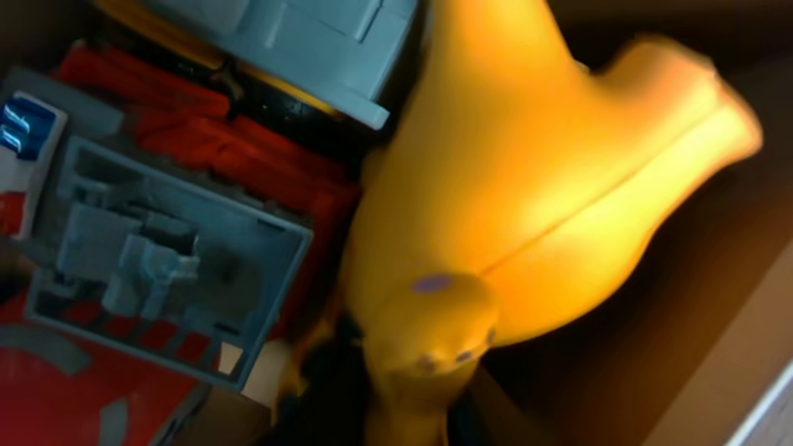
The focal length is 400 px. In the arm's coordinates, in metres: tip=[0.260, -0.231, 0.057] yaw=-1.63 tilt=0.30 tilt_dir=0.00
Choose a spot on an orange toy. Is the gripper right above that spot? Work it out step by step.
Orange toy: pixel (547, 156)
Going straight down, the gripper lands at: (395, 365)
Error right in the image ≈ 0.027 m
Error up in the image ≈ 0.050 m
Image right, in the arm's axes = (cos(yaw), sin(yaw)) = (cos(-1.63), sin(-1.63)) = (-0.059, -0.998)
Image up, in the arm's axes = (-sin(yaw), cos(yaw)) = (0.998, -0.059)
Move = error right · image right + error up · image up = 0.027 · (-0.059, -0.998) + 0.050 · (0.998, -0.059) = (0.048, -0.030) m
Target = tip + move = (0.260, -0.231) + (0.048, -0.030) = (0.308, -0.261) m
Distance to move = √(0.048² + (-0.030)²) = 0.057 m
Lined up (within 0.02 m)? 0.057 ≥ 0.02, so no
